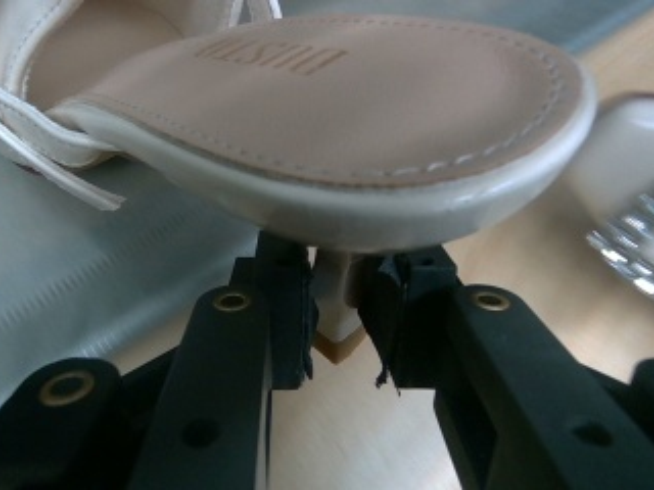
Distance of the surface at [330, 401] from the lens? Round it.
14 cm

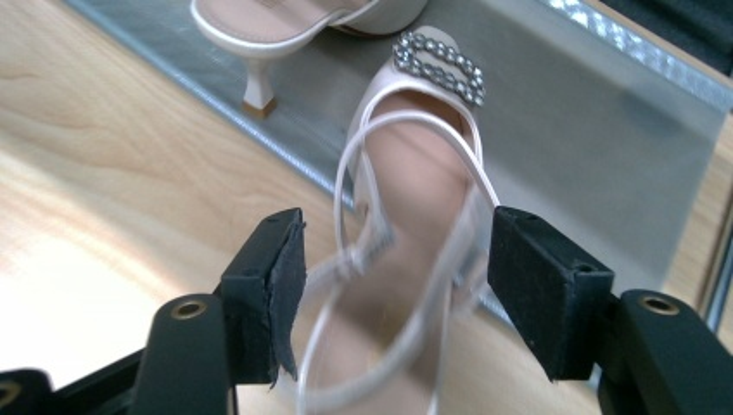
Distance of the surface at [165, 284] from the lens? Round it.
19 cm

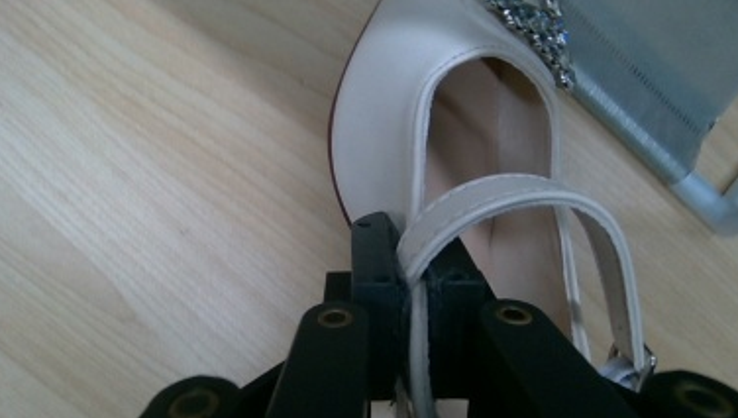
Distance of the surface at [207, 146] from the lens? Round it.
16 cm

